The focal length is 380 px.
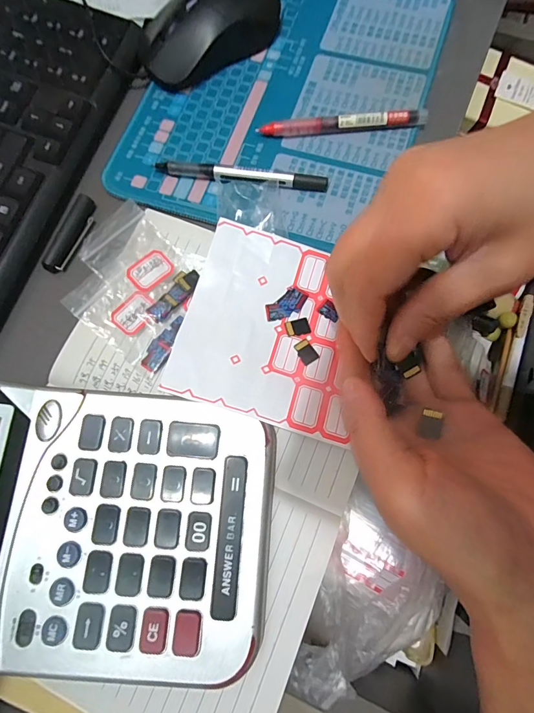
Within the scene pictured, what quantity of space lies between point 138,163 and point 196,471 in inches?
8.94

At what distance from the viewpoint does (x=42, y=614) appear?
0.605 feet

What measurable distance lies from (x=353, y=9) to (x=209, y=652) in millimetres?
453

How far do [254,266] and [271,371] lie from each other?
7.1 cm

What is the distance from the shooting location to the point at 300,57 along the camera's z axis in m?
0.297

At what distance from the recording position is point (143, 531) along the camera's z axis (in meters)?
0.197

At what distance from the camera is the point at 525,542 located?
0.145 m

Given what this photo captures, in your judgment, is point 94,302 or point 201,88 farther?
point 201,88

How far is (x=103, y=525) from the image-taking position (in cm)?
19.7

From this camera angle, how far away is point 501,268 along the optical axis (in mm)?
149

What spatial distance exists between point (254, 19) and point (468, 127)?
220 millimetres

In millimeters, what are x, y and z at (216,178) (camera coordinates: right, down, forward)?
(-36, -127, 270)

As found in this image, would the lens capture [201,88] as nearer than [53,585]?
No

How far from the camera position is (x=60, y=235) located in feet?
0.862

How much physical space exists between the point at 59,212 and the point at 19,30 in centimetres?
15.2

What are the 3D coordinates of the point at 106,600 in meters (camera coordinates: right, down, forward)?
(-0.079, 0.121, 0.188)

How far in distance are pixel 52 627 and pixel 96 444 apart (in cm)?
8.7

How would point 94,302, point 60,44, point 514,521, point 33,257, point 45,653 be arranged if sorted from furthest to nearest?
point 60,44 → point 33,257 → point 94,302 → point 45,653 → point 514,521

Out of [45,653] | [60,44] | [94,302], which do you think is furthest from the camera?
[60,44]

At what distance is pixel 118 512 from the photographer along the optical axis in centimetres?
19.9

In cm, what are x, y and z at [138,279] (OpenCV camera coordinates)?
(-8.3, -4.9, 24.3)

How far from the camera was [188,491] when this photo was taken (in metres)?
0.202

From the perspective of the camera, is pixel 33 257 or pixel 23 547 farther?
pixel 33 257
